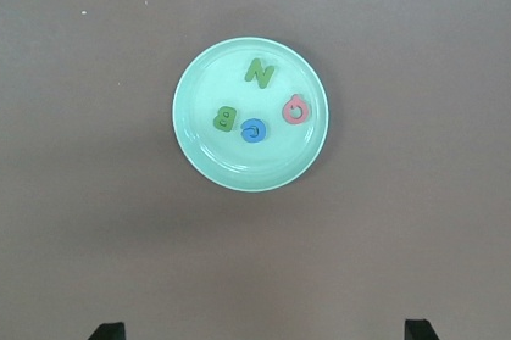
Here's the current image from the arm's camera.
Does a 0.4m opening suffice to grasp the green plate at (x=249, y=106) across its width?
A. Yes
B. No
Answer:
A.
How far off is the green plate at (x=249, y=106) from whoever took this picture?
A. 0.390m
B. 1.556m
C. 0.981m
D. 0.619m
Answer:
D.
